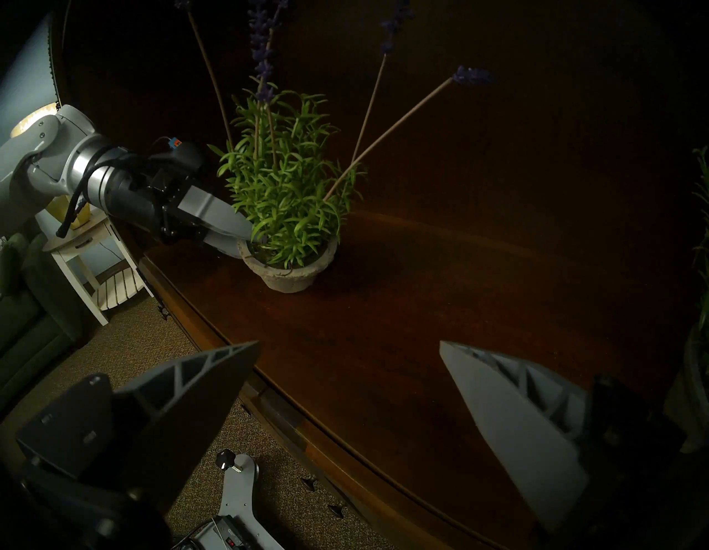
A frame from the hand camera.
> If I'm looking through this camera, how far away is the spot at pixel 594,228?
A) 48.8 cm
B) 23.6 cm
B)
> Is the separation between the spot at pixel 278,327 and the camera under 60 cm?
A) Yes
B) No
A)
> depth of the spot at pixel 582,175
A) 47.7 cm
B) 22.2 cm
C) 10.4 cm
B)
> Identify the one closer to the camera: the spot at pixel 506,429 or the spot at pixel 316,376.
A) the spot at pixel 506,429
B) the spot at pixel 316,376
A)
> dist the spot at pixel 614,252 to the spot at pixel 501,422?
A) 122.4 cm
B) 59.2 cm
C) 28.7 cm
C)
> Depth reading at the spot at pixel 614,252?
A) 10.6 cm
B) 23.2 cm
B)
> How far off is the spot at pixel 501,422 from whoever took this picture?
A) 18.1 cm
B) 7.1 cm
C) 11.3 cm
B)
